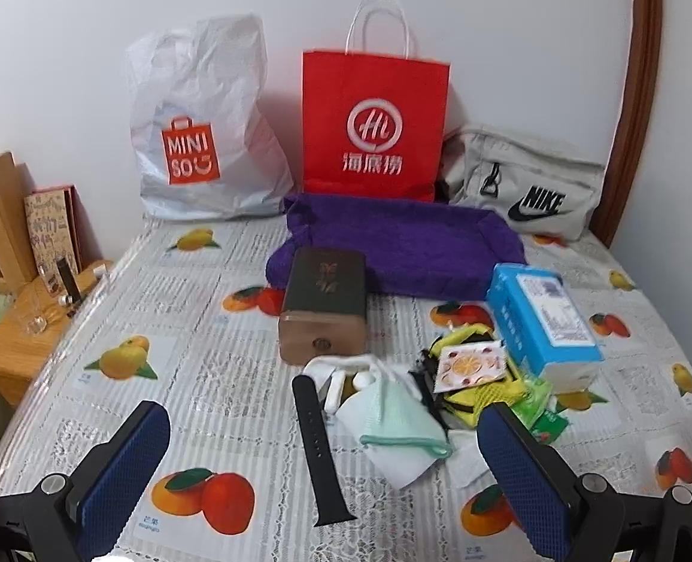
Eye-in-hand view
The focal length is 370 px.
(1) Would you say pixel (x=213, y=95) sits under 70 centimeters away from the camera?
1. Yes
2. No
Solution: 1
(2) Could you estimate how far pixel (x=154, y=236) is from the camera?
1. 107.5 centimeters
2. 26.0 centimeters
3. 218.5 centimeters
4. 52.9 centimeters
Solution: 4
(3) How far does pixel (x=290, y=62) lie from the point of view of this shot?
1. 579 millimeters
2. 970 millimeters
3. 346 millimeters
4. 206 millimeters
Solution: 1
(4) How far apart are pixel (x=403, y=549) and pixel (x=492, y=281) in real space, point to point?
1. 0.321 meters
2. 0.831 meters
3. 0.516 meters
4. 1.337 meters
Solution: 1
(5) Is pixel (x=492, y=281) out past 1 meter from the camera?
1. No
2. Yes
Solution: 1
